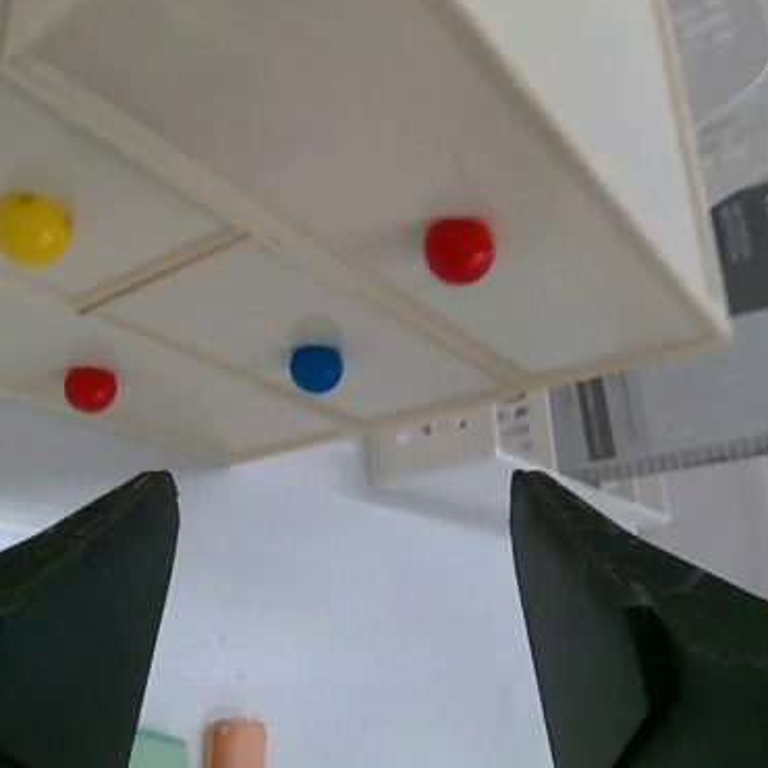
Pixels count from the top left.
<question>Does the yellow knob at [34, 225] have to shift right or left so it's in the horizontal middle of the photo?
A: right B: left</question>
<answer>A</answer>
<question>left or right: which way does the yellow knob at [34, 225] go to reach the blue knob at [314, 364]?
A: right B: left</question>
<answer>A</answer>
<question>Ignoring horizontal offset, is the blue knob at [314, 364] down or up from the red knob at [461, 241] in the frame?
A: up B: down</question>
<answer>B</answer>
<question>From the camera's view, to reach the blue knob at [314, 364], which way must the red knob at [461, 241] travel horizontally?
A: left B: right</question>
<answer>A</answer>
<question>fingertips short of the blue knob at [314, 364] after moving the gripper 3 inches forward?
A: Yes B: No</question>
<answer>A</answer>
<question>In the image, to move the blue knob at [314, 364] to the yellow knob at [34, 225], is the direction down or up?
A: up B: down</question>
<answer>A</answer>
